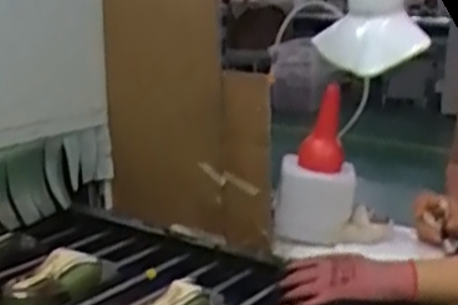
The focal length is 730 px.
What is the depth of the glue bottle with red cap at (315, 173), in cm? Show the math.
Endpoints: (331, 83), (308, 244)
Actual size ≈ 27.2 cm
Size in pixels = √((331 − 308)² + (244 − 83)²) = 163 px
Distance = focal length × actual size ÷ size in pixels = 730 × 27.2 ÷ 163 = 121.8 cm
